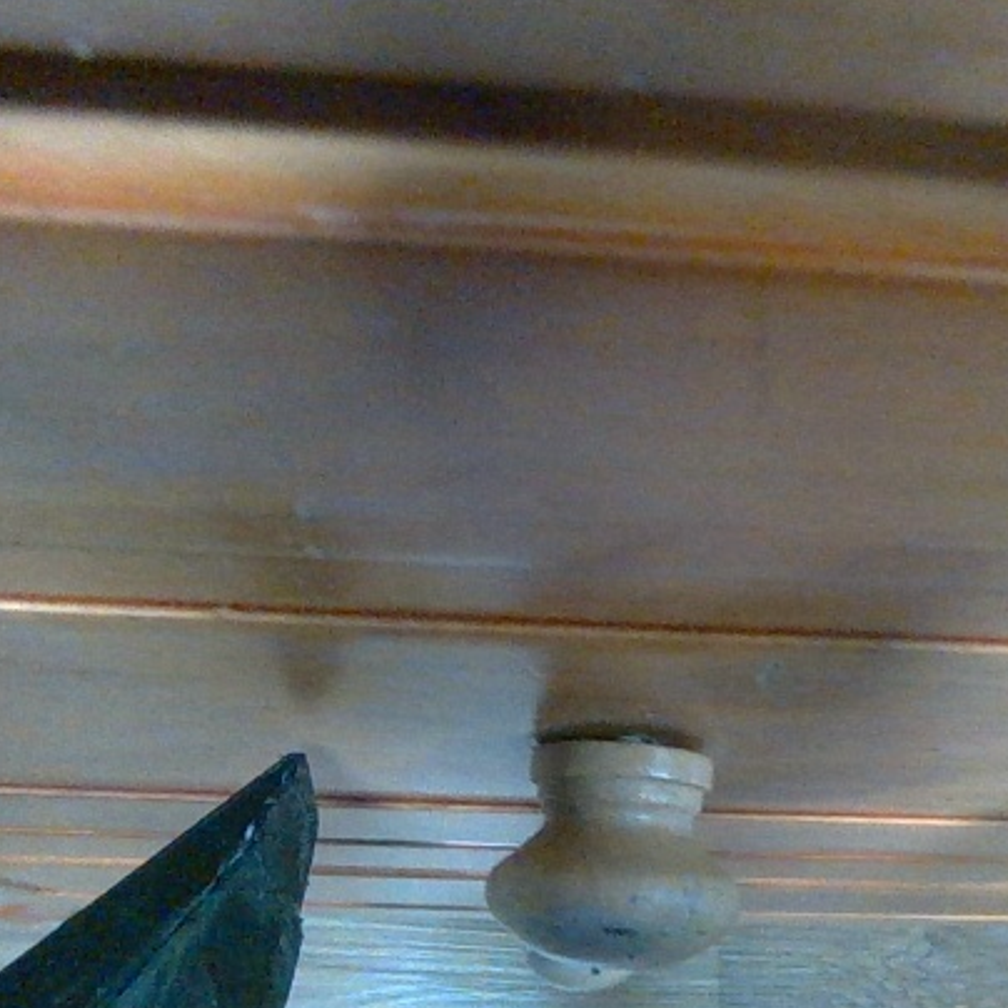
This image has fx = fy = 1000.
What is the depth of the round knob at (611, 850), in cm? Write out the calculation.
Actual size ≈ 2.1 cm
Edge pixels: (489, 874), (697, 834)
Size in pixels = √((697 − 489)² + (874 − 834)²) = 212 px
Depth = focal length × actual size ÷ size in pixels = 1000 × 2.1 ÷ 212 = 9.9 cm
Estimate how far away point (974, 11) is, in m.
0.038
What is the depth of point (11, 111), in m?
0.042
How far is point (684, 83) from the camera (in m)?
0.041
